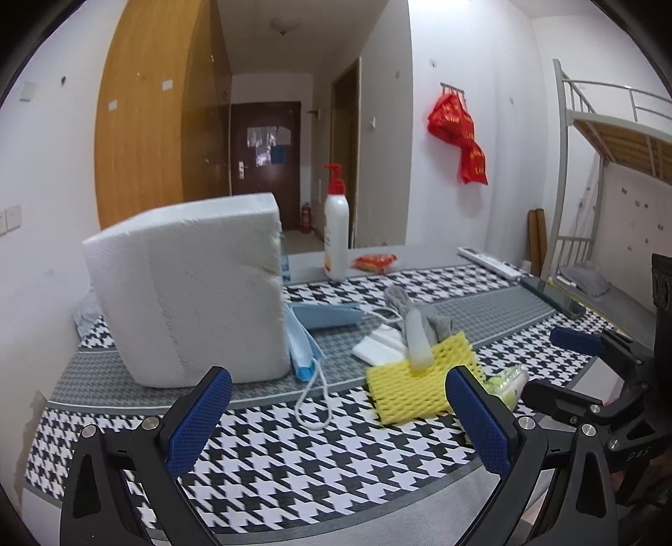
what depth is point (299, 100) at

118.8 inches

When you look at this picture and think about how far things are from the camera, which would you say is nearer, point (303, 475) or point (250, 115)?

Point (303, 475)

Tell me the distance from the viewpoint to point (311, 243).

129.0 inches

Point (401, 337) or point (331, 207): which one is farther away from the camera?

Point (331, 207)

